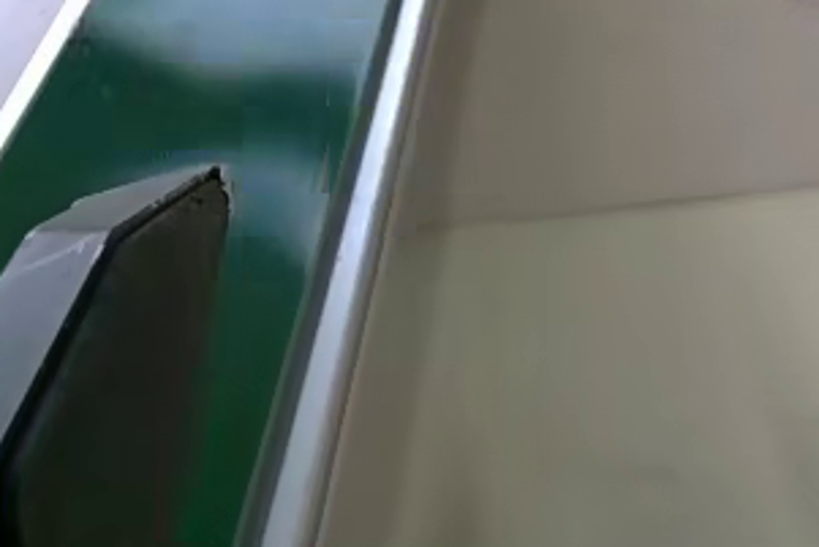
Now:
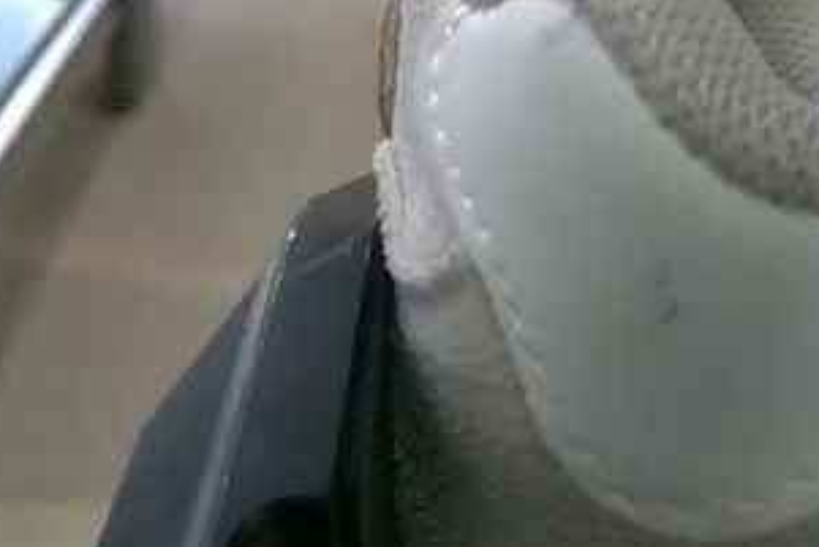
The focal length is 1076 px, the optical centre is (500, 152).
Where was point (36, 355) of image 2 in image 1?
[508, 94]
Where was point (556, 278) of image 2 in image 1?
out of view
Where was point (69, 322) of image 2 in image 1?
[526, 60]
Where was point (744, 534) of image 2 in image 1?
out of view
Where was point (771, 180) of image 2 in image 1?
out of view
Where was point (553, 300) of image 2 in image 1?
out of view
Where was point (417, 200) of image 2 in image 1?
moved
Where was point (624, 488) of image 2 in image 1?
out of view
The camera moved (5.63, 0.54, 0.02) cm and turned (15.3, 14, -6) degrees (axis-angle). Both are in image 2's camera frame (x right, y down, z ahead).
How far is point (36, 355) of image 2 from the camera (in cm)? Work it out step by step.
In image 1: (508, 94)
Lens distortion: small
Corrected for the turn = (508, 94) rotated by (-15.3, -14, 6) degrees = (227, 375)
Disparity in x = 227 − 36 = 191 px
Pixels from centre = 227 − 500 = -273 px
Depth = (focal length × move right − pixels from centre × move ahead) / disparity = (1076 × 5.63 − (-273) × 0.02) / 191 = (6057.88 − (-5.46)) / 191 = 6063.34 / 191 = 31.7 cm
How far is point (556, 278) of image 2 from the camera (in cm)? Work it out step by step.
In image 1: out of view, so can't triangulate
Depth ≈ 6.1 cm
